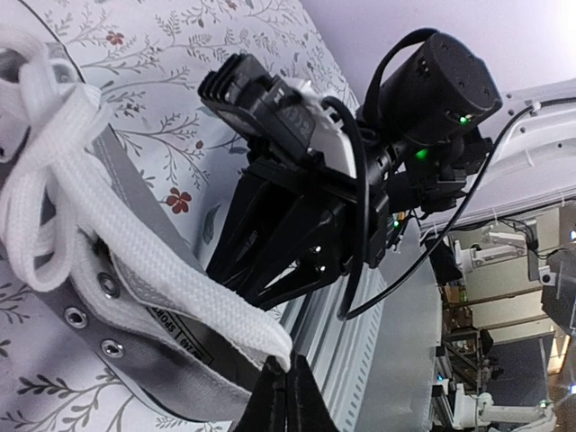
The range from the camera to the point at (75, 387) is 0.10 m.
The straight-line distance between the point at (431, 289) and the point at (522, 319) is 4.61 m.
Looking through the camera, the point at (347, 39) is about 0.53 m away.
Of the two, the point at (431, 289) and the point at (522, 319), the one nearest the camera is the point at (431, 289).
